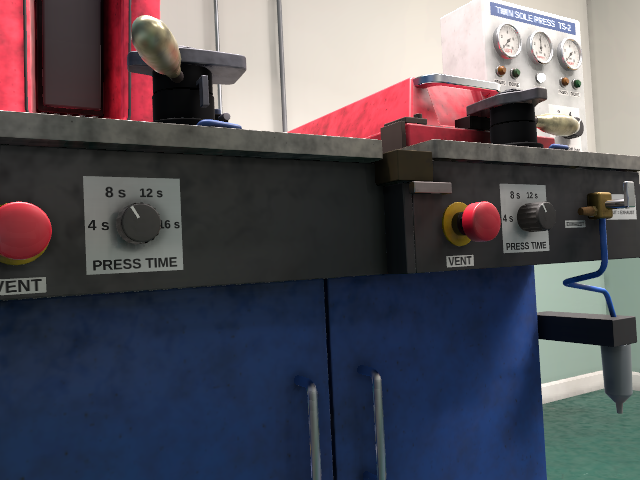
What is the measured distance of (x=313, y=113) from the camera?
2484 mm

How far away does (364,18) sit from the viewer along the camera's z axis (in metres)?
2.648

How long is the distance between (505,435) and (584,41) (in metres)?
3.190

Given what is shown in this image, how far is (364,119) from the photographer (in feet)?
2.953

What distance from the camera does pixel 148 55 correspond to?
44.5cm

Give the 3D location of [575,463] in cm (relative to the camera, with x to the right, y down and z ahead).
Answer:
(95.5, 83.6, 222.6)

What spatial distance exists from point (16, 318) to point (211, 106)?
283 mm

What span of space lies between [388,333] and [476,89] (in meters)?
0.368

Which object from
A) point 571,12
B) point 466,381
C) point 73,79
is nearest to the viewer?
point 466,381

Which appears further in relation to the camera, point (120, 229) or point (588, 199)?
point (588, 199)

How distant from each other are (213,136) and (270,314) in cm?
27.8

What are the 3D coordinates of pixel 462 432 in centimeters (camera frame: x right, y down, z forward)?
(21.1, 28.5, 88.1)

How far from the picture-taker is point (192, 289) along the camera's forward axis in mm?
679

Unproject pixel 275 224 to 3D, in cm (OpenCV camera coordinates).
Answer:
(-4.3, -1.5, 57.0)

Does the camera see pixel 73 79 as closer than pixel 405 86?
No

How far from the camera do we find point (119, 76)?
1107mm

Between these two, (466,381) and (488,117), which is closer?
(488,117)

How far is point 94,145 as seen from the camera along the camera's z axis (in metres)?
0.481

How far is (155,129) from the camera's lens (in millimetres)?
495

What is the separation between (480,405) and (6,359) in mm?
650

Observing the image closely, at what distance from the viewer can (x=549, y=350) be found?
316.9 centimetres

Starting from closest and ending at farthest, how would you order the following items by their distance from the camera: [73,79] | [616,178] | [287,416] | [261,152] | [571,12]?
[261,152], [287,416], [616,178], [73,79], [571,12]

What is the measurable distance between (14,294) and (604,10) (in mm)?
3741
